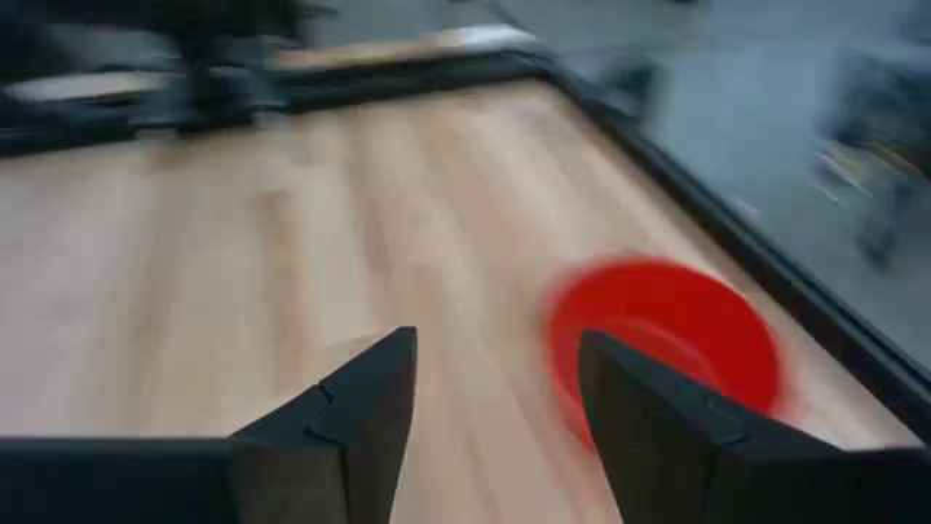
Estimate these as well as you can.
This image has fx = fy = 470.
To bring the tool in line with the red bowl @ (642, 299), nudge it right.
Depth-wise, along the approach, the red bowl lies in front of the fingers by 0.155 meters.
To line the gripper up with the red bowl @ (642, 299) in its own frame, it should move 0.095 meters to the right and 0.060 meters down.
